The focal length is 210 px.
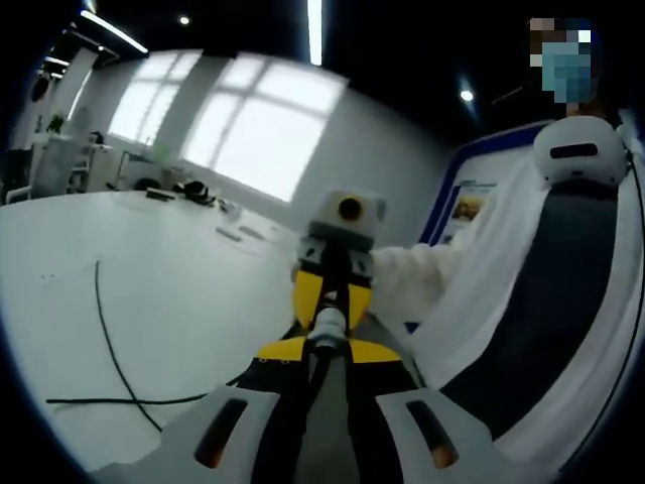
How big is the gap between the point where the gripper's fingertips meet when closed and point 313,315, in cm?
2.9

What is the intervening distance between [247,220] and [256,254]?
25.13 inches

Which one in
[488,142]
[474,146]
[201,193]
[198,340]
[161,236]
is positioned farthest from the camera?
[474,146]

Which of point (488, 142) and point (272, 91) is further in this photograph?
point (272, 91)

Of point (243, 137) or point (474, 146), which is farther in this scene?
point (243, 137)

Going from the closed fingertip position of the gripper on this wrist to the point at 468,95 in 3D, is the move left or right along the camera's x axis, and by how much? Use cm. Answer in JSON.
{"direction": "right", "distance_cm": 132.8}

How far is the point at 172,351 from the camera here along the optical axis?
0.30m

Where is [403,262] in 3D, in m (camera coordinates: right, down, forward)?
(0.136, 0.034, 0.356)

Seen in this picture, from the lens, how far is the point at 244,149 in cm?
222.1

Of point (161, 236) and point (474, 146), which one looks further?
point (474, 146)

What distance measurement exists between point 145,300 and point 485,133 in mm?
2975

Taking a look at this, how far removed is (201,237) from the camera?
865mm

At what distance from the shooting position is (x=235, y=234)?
112.8 centimetres

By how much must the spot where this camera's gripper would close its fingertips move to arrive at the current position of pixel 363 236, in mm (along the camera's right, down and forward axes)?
(39, -66, 122)

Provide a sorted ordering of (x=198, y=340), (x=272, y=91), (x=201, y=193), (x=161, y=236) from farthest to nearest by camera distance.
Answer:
(x=272, y=91) > (x=201, y=193) > (x=161, y=236) > (x=198, y=340)

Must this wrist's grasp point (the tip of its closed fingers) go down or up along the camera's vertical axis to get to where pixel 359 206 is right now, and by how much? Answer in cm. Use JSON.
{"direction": "up", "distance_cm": 9.9}

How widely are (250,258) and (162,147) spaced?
8.603ft

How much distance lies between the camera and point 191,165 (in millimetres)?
2204

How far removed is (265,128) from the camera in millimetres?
2180

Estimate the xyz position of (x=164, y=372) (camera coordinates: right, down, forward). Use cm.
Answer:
(-28.3, 22.7, 24.2)

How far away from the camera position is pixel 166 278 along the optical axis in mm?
481

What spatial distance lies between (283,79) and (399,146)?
166.4 centimetres

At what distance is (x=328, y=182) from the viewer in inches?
92.13

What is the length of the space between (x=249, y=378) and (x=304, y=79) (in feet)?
9.39

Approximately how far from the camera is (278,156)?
7.434 ft

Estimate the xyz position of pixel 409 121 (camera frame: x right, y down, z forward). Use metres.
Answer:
(1.039, -1.507, 2.191)

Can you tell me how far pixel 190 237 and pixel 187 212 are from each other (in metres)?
0.39
